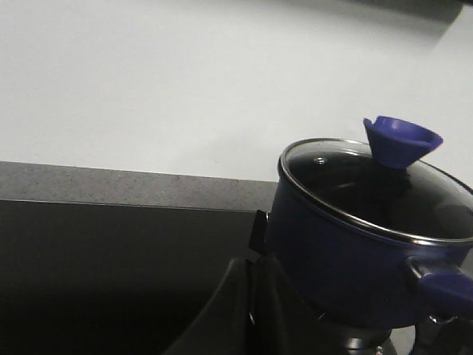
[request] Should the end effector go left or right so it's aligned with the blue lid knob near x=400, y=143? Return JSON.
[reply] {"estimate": "right"}
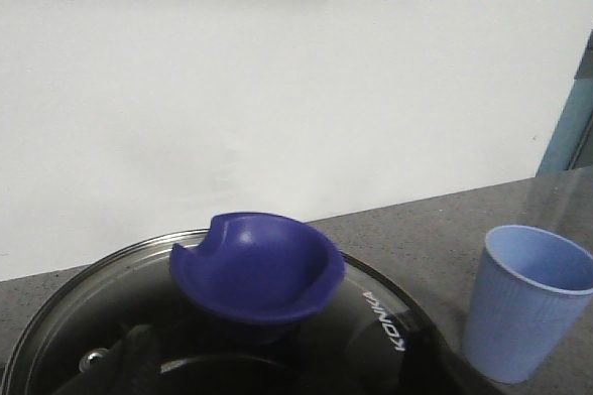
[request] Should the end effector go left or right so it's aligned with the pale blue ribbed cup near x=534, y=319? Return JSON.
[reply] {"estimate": "right"}
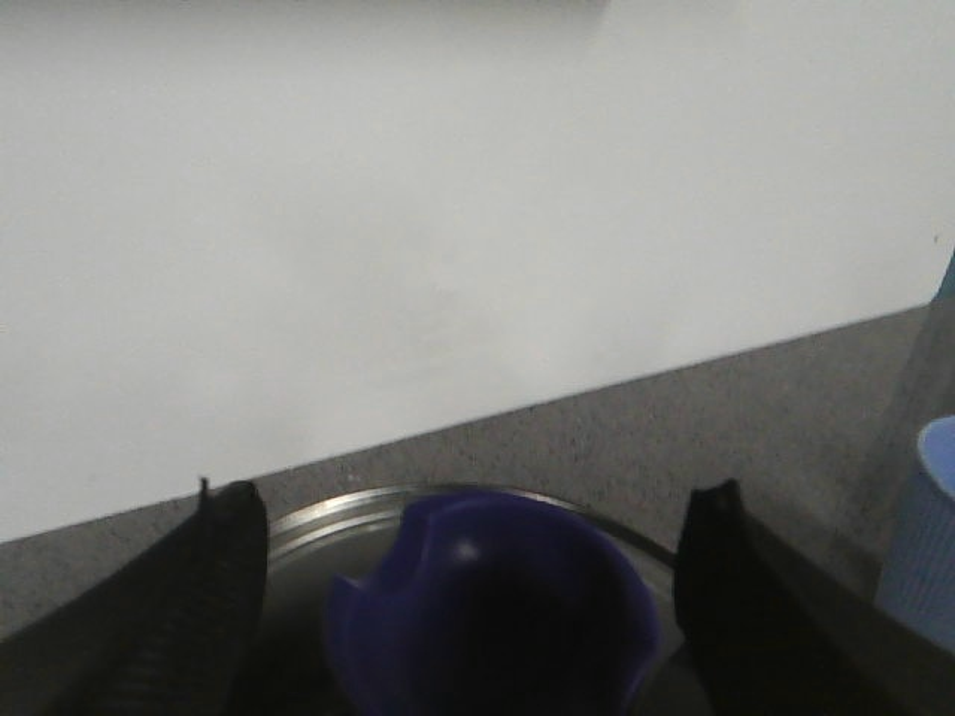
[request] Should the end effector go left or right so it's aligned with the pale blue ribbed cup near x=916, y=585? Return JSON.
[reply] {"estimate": "right"}
